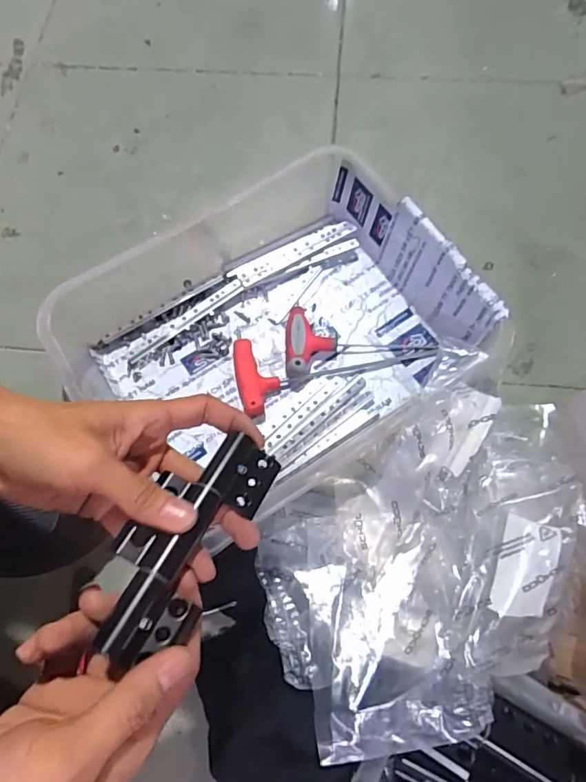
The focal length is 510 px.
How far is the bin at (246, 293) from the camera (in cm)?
46.9
